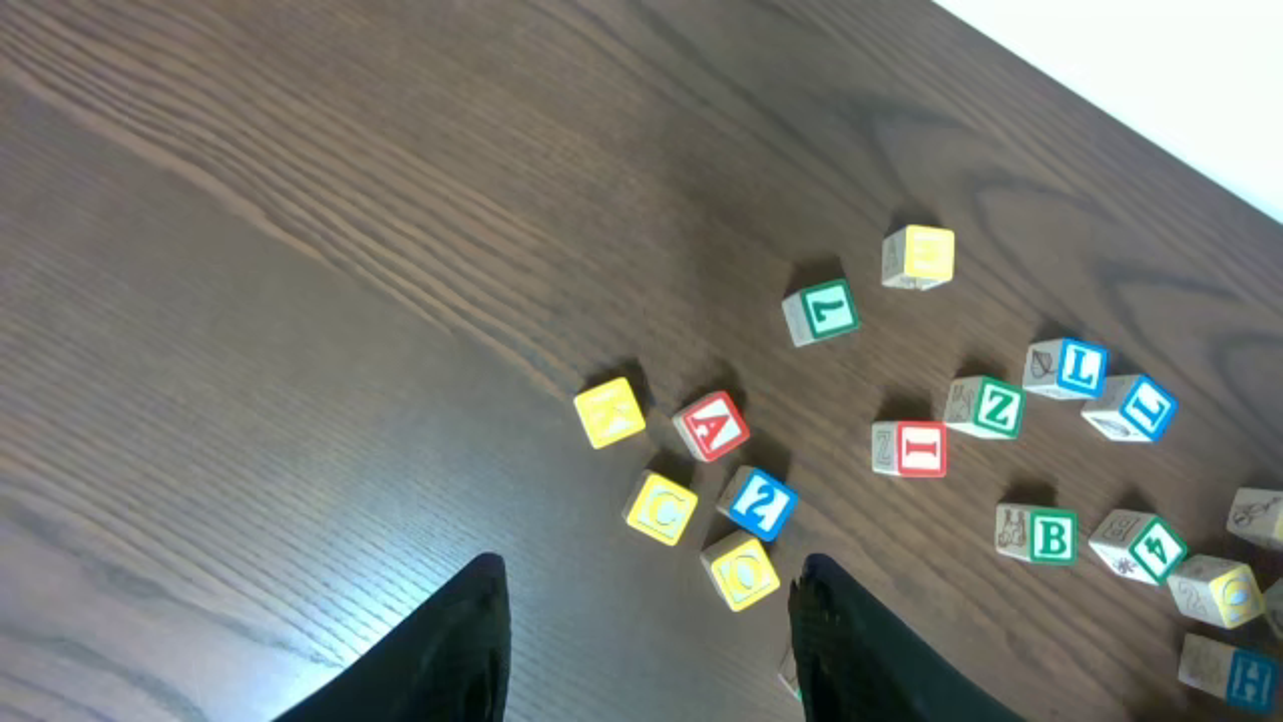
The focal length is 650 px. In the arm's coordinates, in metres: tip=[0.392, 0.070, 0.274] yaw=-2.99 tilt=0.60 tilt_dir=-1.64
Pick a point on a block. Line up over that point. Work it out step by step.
Block: at (1129, 414)
Going straight down, the gripper lands at: (570, 480)
Offset right in the image ≈ 0.330 m
Offset up in the image ≈ 0.040 m
Image right, in the arm's axes = (cos(yaw), sin(yaw)) = (cos(-2.99), sin(-2.99)) = (-0.989, -0.151)
Image up, in the arm's axes = (-sin(yaw), cos(yaw)) = (0.151, -0.989)
Move = offset right · image right + offset up · image up = 0.330 · (-0.989, -0.151) + 0.040 · (0.151, -0.989) = (-0.320, -0.089) m
Target = tip + move = (0.392, 0.070) + (-0.320, -0.089) = (0.072, -0.019) m
Length of the move = √((-0.320)² + (-0.089)²) = 0.332 m
Already lined up (within 0.02 m)? 0.332 ≥ 0.02, so no
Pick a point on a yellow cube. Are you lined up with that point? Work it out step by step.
Yellow cube: at (608, 408)
Going straight down, the gripper lands at: (570, 480)
Offset right in the image ≈ 0.018 m
Offset up in the image ≈ 0.040 m
Image right, in the arm's axes = (cos(yaw), sin(yaw)) = (cos(-2.99), sin(-2.99)) = (-0.989, -0.151)
Image up, in the arm's axes = (-sin(yaw), cos(yaw)) = (0.151, -0.989)
Move = offset right · image right + offset up · image up = 0.018 · (-0.989, -0.151) + 0.040 · (0.151, -0.989) = (-0.012, -0.042) m
Target = tip + move = (0.392, 0.070) + (-0.012, -0.042) = (0.380, 0.028) m
Length of the move = √((-0.012)² + (-0.042)²) = 0.044 m
Lined up (within 0.02 m)? 0.044 ≥ 0.02, so no
